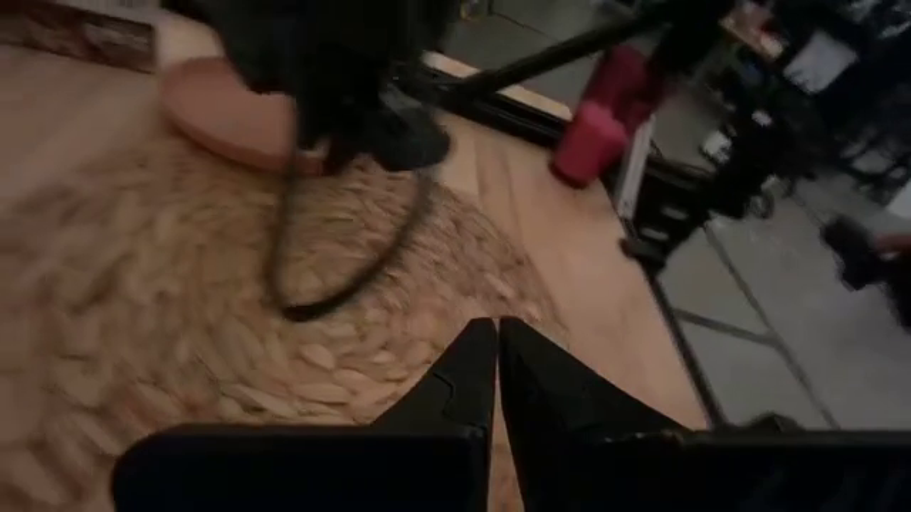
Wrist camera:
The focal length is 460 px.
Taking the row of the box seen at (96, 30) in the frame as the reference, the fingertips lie below it.
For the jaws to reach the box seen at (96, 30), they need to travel 11.9 inches left, 4.1 inches up and 12.2 inches forward.
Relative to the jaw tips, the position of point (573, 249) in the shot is higher.
